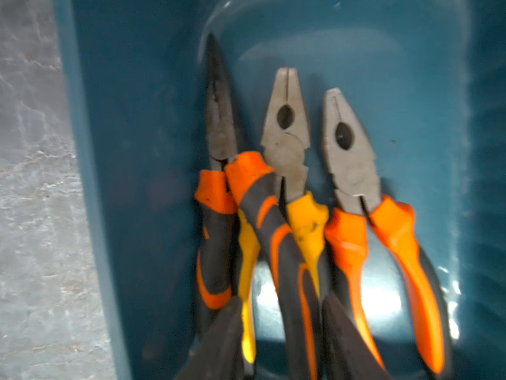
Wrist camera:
planar gripper move to the orange pliers at x=364, y=209 - Right by 4.4 cm and up by 2.9 cm.
lens-to-orange pliers at x=364, y=209 distance - 10.9 cm.
lateral move to align with the dark teal storage box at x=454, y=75 - Right by 9.3 cm.
the dark teal storage box above/below tool axis (wrist cam) - Up by 8.6 cm.
